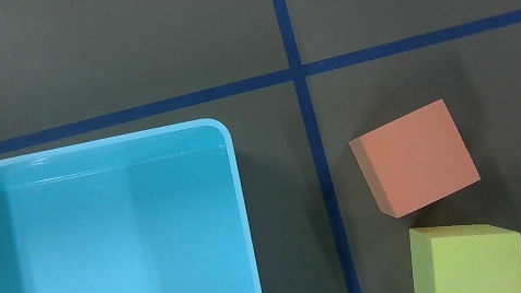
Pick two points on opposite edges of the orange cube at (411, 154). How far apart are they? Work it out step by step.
Real span: about 6.1 cm
Edge pixels: (395, 120), (434, 202)
Span in the image = sqrt((434 - 395)^2 + (202 - 120)^2) = 91 px
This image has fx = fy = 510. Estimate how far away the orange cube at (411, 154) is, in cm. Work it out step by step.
Distance from the camera = focal length * real span / span in the image = 510 * 6.1 / 91 = 34.2 cm
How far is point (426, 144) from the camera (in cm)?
34.6
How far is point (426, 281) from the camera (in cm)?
36.3
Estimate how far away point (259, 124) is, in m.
0.408
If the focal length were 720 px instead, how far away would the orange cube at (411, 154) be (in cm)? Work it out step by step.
Distance from the camera = focal length * real span / span in the image = 720 * 6.1 / 91 = 48.3 cm
